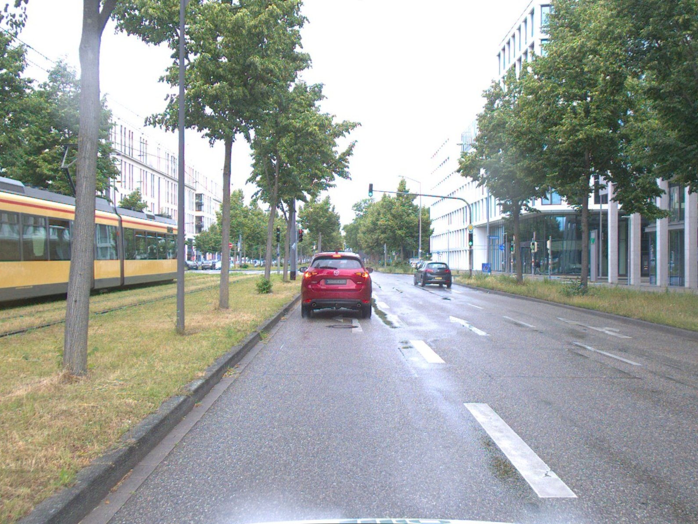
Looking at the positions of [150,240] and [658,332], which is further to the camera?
[150,240]

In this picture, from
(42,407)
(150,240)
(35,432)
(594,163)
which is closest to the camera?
(35,432)

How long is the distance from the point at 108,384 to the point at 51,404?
2.50ft

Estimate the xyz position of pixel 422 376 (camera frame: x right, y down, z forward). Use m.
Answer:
(0.97, 1.42, 9.24)

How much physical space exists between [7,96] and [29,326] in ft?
51.1

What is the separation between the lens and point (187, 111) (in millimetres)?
14675

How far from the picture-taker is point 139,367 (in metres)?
8.54

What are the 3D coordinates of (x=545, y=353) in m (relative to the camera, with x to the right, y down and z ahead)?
(3.25, 1.44, 11.64)

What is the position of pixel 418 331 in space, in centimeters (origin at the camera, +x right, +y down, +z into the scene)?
(148, 141, 1495)

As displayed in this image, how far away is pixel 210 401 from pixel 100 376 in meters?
1.20

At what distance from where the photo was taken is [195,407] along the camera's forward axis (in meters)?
7.11

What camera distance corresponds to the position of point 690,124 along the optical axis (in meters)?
17.6

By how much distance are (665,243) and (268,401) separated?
42.6m

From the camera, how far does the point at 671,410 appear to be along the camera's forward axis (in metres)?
7.21

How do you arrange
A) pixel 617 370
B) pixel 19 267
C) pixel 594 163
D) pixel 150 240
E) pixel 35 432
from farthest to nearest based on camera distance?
1. pixel 150 240
2. pixel 594 163
3. pixel 19 267
4. pixel 617 370
5. pixel 35 432

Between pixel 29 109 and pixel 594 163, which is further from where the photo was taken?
pixel 594 163

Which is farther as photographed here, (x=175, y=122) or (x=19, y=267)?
(x=19, y=267)

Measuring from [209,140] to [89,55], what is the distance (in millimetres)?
9695

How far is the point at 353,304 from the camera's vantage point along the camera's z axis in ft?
56.7

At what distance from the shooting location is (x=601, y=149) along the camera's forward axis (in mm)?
26352

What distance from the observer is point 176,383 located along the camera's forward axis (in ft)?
24.5

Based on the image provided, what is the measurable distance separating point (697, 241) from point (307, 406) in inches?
1680

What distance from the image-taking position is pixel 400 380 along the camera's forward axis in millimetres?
8924
